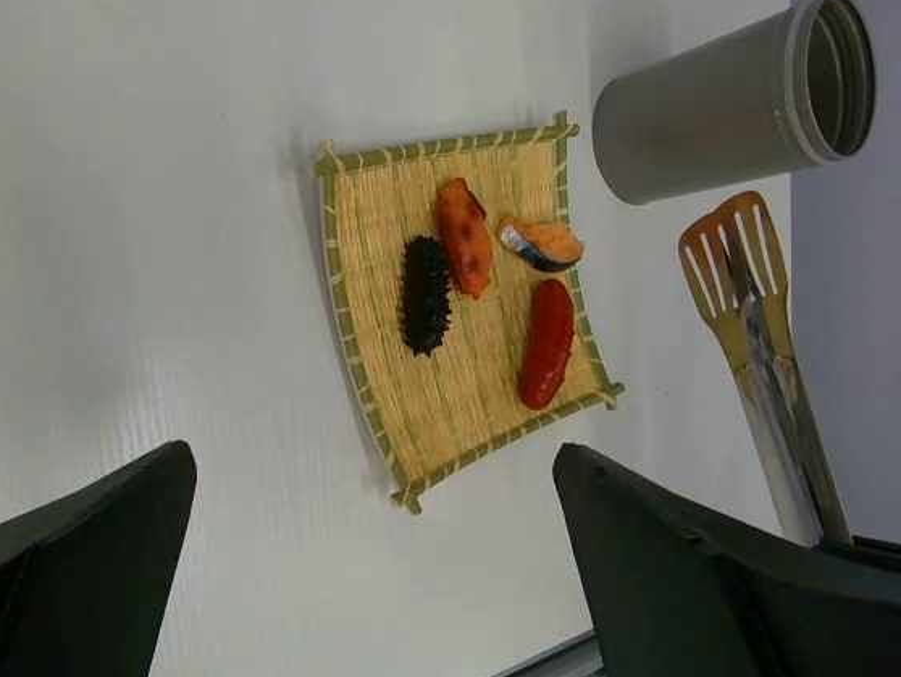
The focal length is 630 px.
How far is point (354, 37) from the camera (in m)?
0.375
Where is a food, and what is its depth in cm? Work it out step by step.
Position in the image: (460, 214)
Opposite edges: (452, 181), (480, 296)
Size in the image = √((480 - 452)² + (296 - 181)²) = 118 px
Physical size ≈ 7.5 cm
Distance from the camera = focal length · physical size / size in the image = 630 · 7.5 / 118 = 40.0 cm
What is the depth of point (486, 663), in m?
0.461
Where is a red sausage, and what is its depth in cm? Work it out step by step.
Position in the image: (551, 335)
Opposite edges: (538, 410), (559, 281)
Size in the image = √((559 - 538)² + (410 - 281)²) = 131 px
Physical size ≈ 9.4 cm
Distance from the camera = focal length · physical size / size in the image = 630 · 9.4 / 131 = 45.2 cm
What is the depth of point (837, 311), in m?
0.727
